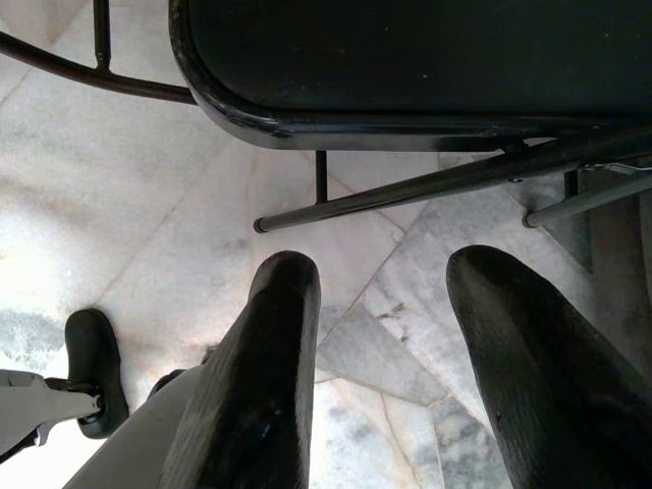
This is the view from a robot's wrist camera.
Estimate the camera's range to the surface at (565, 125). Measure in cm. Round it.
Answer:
25 centimeters
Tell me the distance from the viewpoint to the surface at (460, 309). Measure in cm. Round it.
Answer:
10 centimeters
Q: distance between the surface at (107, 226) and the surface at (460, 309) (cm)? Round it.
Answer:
67 centimeters
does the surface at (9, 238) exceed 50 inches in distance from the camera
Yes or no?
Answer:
No
